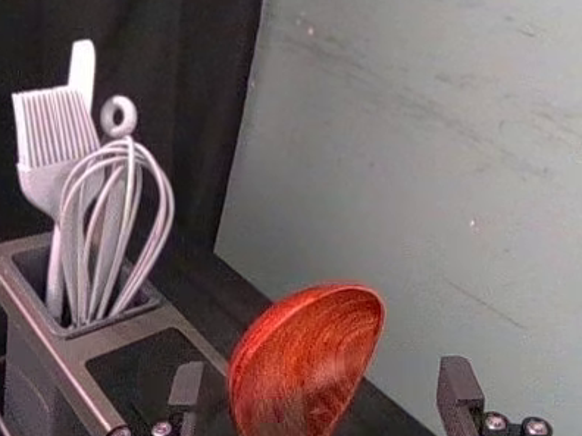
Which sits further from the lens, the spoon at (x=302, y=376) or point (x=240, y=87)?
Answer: point (x=240, y=87)
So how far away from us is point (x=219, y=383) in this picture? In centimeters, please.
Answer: 24.8 cm
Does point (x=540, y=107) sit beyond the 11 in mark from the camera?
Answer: yes
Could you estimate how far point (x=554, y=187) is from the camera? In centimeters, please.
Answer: 65.6 cm
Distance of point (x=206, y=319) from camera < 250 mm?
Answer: no
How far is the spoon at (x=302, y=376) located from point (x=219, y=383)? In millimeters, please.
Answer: 55 mm
